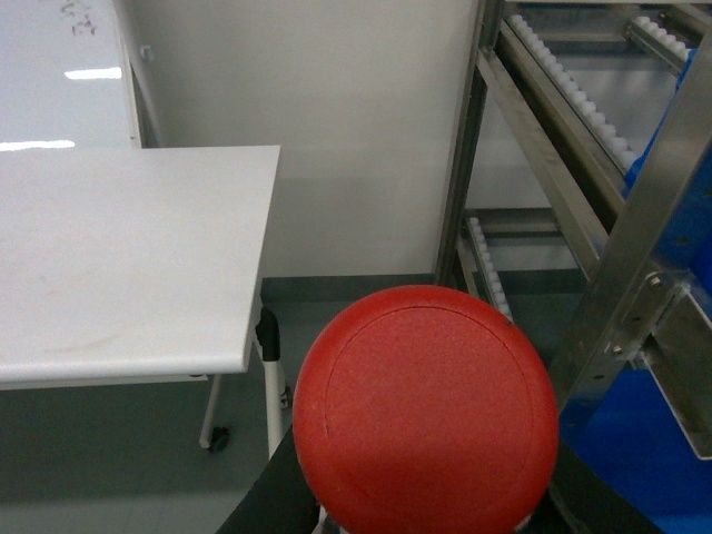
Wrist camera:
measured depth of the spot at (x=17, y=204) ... 0.65 meters
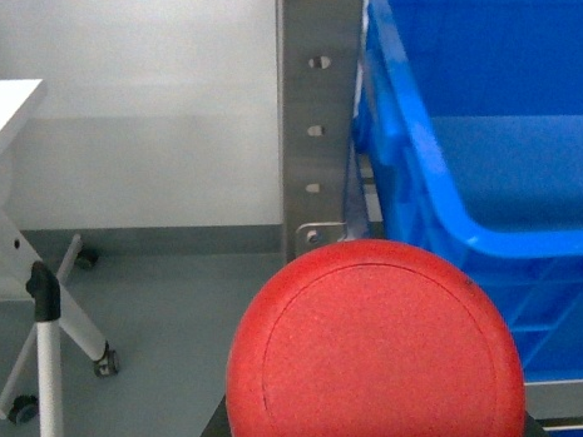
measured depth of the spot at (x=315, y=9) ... 0.30 meters
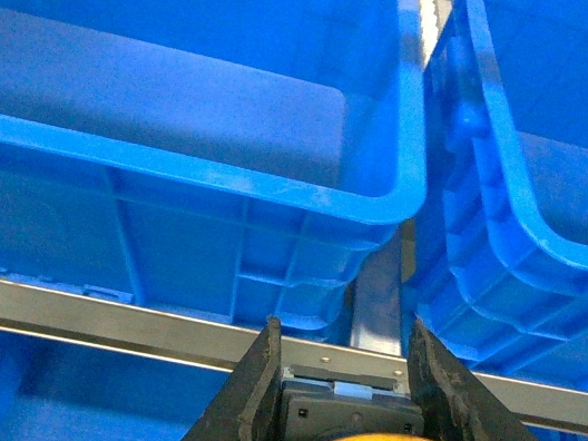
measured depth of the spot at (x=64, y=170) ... 0.20 meters
